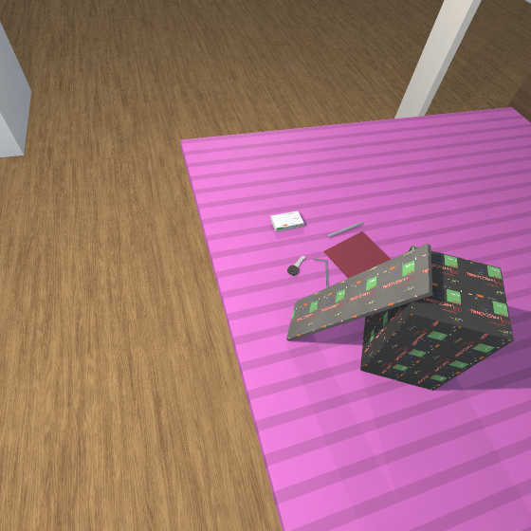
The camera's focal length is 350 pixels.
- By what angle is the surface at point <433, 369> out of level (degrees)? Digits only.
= 90
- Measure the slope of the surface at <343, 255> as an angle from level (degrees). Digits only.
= 0
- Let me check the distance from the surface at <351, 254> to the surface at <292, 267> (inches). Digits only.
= 4
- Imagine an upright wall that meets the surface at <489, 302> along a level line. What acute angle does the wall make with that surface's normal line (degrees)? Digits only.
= 0
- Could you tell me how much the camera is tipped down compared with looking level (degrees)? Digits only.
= 54
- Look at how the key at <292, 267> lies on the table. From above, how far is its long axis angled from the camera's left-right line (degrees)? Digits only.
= 56
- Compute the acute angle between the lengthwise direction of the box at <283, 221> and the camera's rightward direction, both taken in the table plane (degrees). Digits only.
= 18
